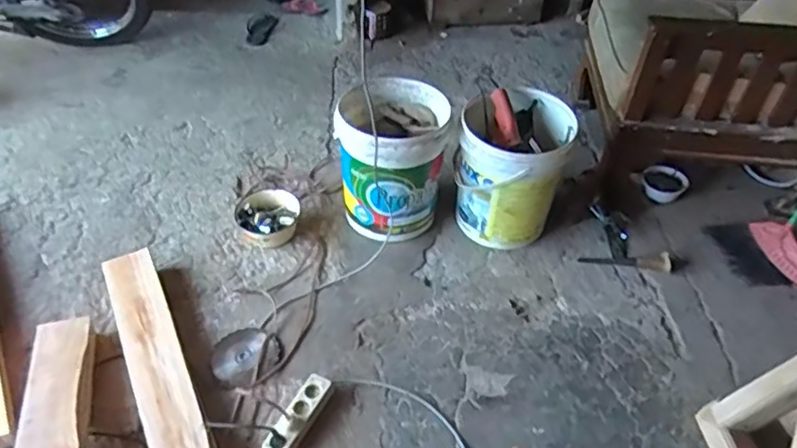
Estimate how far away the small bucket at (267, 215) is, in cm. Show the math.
Endpoints: (234, 214), (300, 214)
Physical size: about 19.4 cm
Size in the image = 300 - 234 = 66 px
Focal length: about 620 px
Distance from the camera = focal length * physical size / size in the image = 620 * 19.4 / 66 = 182.2 cm
